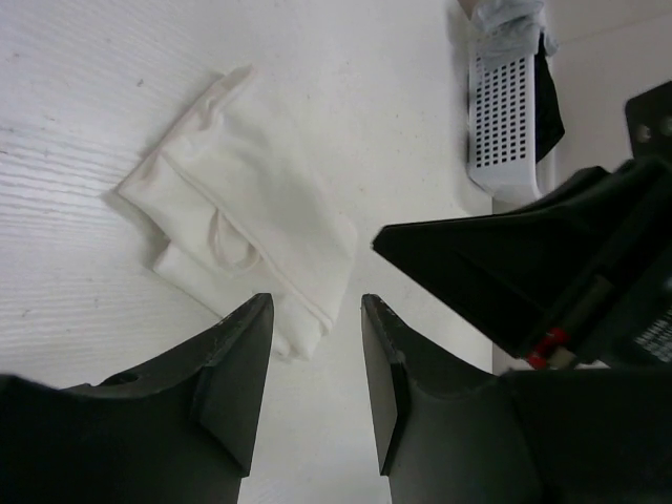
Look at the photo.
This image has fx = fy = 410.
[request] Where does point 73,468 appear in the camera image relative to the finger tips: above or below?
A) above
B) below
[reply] B
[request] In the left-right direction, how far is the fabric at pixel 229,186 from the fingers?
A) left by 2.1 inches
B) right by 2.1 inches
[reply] A
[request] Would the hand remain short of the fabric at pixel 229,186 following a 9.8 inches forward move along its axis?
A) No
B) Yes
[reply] A
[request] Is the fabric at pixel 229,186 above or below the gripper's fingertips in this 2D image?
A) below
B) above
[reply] B
